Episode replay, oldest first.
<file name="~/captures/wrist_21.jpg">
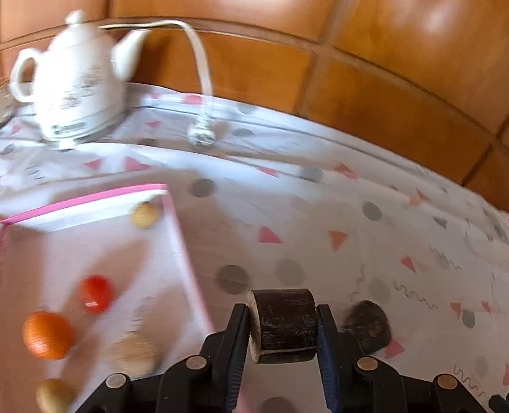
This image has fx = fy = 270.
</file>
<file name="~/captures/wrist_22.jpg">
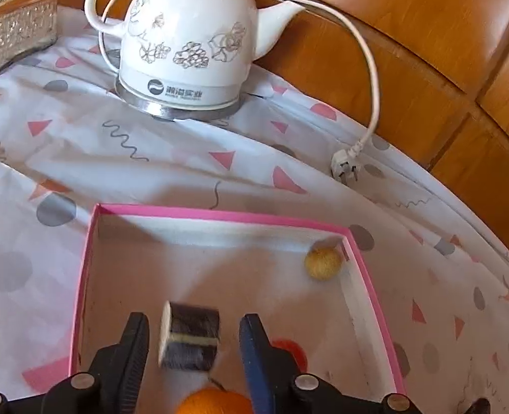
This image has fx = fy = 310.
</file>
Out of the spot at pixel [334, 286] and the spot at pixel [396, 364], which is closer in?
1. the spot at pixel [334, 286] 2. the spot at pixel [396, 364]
2. the spot at pixel [396, 364]

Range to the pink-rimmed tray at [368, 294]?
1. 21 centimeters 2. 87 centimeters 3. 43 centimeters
1. 21 centimeters

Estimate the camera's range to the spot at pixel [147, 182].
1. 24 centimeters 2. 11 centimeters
1. 24 centimeters

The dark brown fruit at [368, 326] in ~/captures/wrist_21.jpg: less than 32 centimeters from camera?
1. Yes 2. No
1. Yes

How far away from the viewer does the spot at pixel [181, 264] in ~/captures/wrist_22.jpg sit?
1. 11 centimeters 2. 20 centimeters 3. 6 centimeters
2. 20 centimeters

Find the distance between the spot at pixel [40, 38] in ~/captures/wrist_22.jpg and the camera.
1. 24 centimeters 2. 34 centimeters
2. 34 centimeters

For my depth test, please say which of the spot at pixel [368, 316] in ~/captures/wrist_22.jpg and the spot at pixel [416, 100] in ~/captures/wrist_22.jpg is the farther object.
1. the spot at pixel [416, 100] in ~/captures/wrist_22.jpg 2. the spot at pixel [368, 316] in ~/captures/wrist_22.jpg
1. the spot at pixel [416, 100] in ~/captures/wrist_22.jpg

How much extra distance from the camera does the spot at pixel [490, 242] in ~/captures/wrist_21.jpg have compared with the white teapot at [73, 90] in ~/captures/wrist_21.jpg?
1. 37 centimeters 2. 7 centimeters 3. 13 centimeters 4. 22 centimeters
2. 7 centimeters

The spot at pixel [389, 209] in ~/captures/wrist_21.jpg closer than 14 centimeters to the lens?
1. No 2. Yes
1. No

